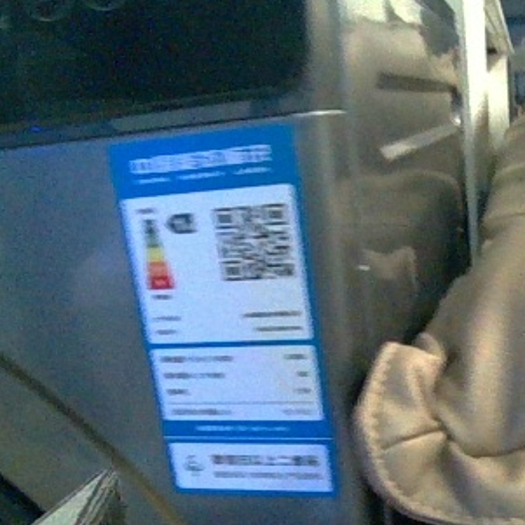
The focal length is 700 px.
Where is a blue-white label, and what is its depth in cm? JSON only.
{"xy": [232, 307], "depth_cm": 24.1}
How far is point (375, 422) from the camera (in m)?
0.227
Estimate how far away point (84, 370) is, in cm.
26.5
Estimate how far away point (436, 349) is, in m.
0.263
